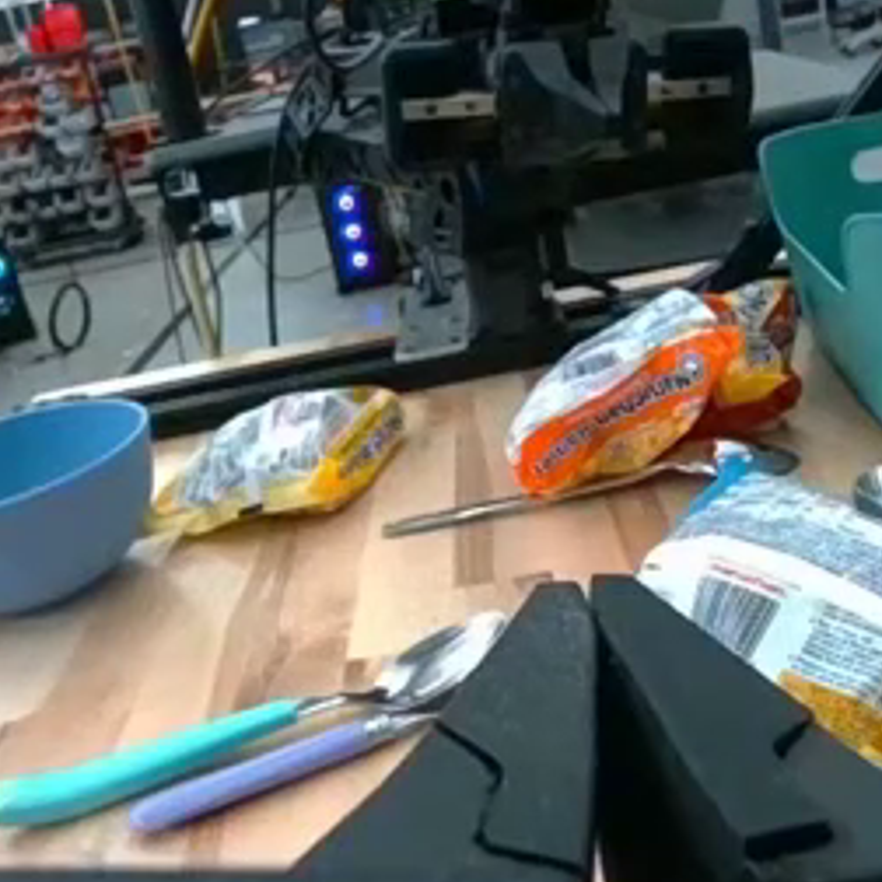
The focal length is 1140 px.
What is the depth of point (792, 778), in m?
0.067
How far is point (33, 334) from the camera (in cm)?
402.9
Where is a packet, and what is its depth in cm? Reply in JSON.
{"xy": [299, 453], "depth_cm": 57.6}
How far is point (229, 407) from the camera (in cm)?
74.4
